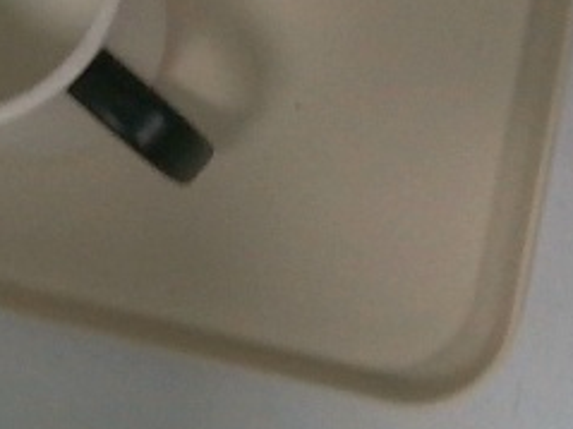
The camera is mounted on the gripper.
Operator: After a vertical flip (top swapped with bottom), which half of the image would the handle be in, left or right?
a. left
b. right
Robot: a. left
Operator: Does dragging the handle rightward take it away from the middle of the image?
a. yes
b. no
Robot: b. no
